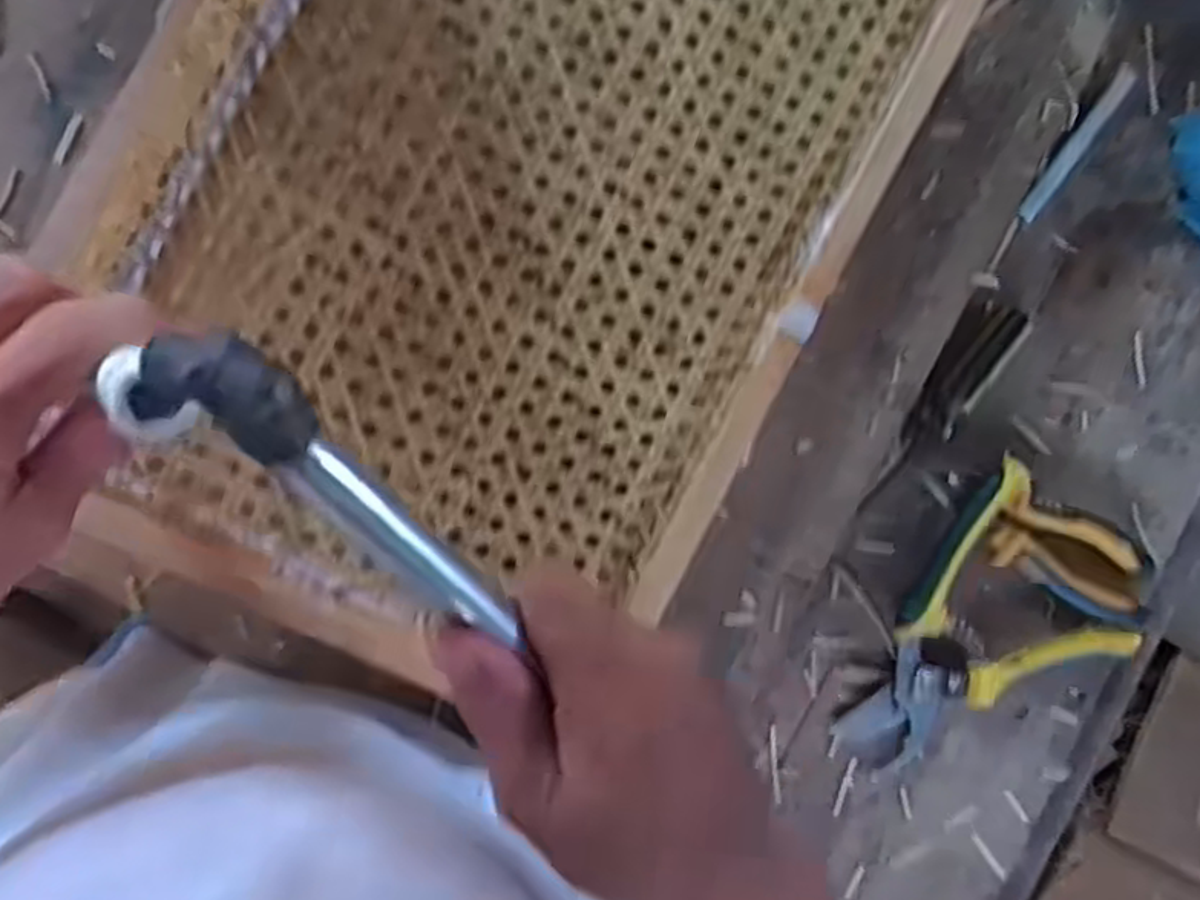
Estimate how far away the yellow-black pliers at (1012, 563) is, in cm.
61.2
